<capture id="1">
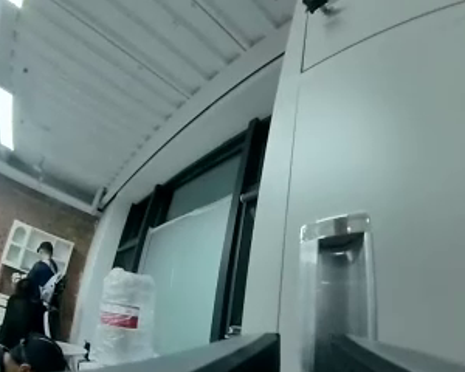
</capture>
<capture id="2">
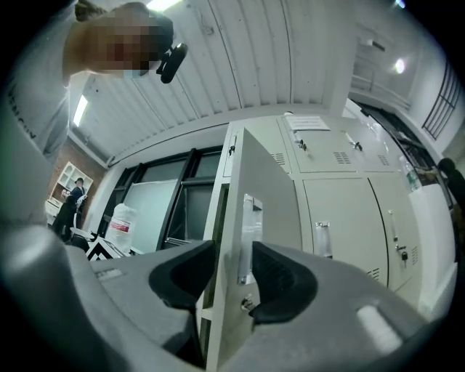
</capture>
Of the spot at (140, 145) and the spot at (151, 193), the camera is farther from the spot at (140, 145).
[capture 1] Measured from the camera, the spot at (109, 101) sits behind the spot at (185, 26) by 30.2 inches.
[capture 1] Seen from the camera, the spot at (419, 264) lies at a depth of 2.9 inches.
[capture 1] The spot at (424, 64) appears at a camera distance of 4.7 inches.
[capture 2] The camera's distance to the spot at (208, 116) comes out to 63.9 inches.
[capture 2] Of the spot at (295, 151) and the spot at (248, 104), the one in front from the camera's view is the spot at (295, 151).
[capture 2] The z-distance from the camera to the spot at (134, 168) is 96.2 inches.
